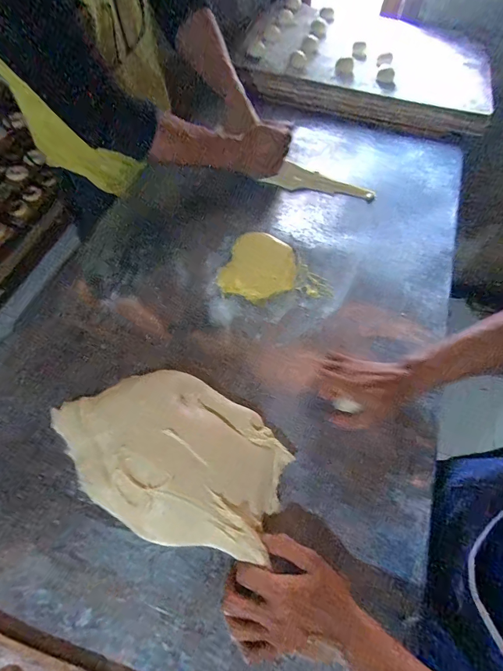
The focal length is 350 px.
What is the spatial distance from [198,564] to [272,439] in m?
0.16

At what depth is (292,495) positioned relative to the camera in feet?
1.44

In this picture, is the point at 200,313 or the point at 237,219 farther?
the point at 237,219

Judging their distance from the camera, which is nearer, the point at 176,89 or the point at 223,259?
the point at 223,259

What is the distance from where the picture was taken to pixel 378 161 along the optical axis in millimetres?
774

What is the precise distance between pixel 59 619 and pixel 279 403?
1.095 ft

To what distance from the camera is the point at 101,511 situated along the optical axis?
0.42m

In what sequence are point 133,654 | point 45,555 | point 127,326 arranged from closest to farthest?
point 133,654 → point 45,555 → point 127,326

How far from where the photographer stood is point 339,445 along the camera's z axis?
0.47 meters

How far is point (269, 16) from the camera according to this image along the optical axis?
107.0 cm

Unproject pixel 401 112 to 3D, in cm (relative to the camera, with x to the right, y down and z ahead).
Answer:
(38.0, -56.4, 89.0)

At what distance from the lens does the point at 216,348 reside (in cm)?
53.3

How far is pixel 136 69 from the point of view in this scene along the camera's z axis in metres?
0.66

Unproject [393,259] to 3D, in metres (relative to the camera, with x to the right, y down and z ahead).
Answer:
(0.252, -0.135, 0.624)

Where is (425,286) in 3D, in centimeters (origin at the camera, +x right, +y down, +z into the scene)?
(29.5, -8.2, 59.4)

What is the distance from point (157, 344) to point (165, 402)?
0.12m

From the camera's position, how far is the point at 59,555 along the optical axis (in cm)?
39.5

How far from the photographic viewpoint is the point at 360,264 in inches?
24.30

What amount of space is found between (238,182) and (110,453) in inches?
21.12

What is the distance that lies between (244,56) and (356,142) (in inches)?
16.08

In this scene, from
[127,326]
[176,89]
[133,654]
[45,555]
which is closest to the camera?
[133,654]

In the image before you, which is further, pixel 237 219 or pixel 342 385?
pixel 237 219

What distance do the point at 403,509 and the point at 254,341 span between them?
0.962 feet
